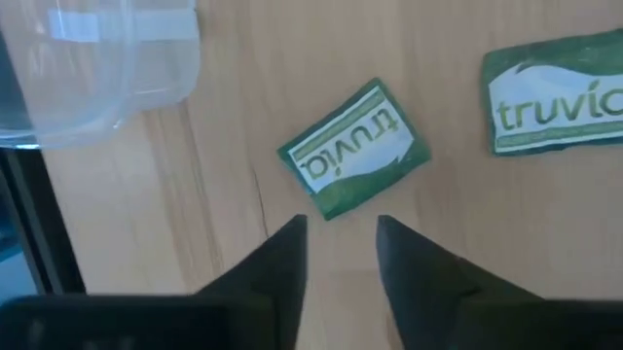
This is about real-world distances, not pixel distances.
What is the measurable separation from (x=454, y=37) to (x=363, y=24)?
0.032 m

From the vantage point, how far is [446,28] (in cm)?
10.9

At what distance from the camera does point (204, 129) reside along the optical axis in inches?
5.38

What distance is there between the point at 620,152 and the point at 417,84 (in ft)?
0.233

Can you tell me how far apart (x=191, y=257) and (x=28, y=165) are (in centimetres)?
10.2

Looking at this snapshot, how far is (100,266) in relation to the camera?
16.7cm

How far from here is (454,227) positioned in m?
0.122

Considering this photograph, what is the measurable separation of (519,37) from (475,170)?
4.7 cm

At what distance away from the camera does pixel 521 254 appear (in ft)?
0.391

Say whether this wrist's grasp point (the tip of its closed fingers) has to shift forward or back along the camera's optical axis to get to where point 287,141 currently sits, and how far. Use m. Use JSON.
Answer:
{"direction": "forward", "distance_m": 0.020}

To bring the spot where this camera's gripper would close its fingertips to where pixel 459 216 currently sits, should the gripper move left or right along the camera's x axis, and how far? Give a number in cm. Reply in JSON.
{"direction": "right", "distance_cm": 4.7}

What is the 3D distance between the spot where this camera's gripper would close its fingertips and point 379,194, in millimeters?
26

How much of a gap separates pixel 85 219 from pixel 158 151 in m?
0.061

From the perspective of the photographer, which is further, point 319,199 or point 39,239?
point 39,239

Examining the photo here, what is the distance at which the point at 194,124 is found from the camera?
13.8cm

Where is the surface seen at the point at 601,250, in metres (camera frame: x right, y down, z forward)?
(0.105, 0.027, 0.113)

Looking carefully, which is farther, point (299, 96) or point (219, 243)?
point (219, 243)

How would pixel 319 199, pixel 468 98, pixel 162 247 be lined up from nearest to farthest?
pixel 468 98, pixel 319 199, pixel 162 247

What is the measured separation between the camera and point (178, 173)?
0.476ft

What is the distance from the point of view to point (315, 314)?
144mm

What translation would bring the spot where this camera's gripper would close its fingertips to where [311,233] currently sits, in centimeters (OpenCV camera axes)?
(-1.0, 0.6, 2.7)

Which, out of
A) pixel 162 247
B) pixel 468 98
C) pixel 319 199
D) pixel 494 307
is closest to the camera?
pixel 494 307

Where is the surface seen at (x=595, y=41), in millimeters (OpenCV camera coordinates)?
(91, -43, 100)

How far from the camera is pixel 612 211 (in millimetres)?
110

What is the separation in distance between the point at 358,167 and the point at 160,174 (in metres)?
0.093

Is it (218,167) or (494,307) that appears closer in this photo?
(494,307)

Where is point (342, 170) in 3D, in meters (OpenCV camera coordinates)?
(0.013, -0.002, 0.127)
